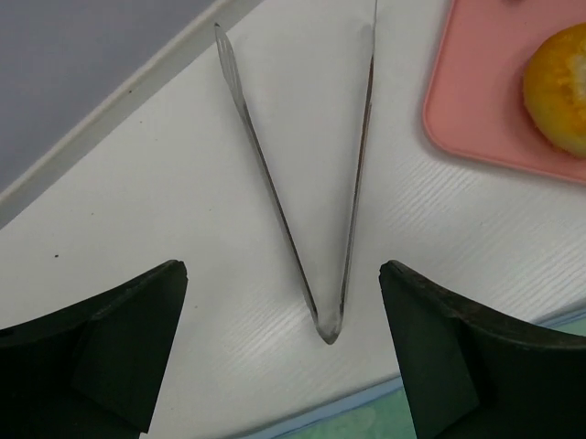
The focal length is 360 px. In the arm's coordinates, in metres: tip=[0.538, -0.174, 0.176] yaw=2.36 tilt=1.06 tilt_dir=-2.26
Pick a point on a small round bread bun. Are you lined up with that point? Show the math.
Small round bread bun: at (554, 78)
Going straight down, the gripper lands at: (317, 273)
Gap right in the picture ~ 0.171 m
Gap up in the picture ~ 0.132 m
Picture right, in the arm's axes = (cos(yaw), sin(yaw)) = (cos(2.36), sin(2.36)) = (-0.710, 0.704)
Picture up, in the arm's axes = (-sin(yaw), cos(yaw)) = (-0.704, -0.710)
Move = gap right * picture right + gap up * picture up = 0.171 * (-0.710, 0.704) + 0.132 * (-0.704, -0.710) = (-0.214, 0.027) m
Goal = tip + move = (0.538, -0.174) + (-0.214, 0.027) = (0.324, -0.147) m
Distance to move = sqrt((-0.214)**2 + 0.027**2) = 0.216 m
Lined up (within 0.02 m)? 0.216 >= 0.02, so no
